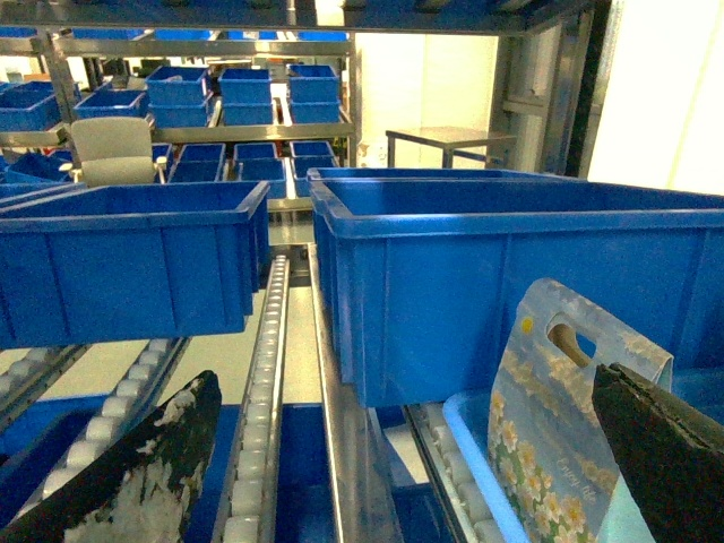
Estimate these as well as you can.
Along where the gripper points, the separation between its tips and the flower bag at x=554, y=429 is 107 millimetres.
The in-plane displacement between the gripper axis and the flower bag at x=554, y=429 amounts to 97 millimetres to the right and 140 millimetres down.
The axial distance from the jaws to the conveyor rollers at x=266, y=373 is 319 millimetres.
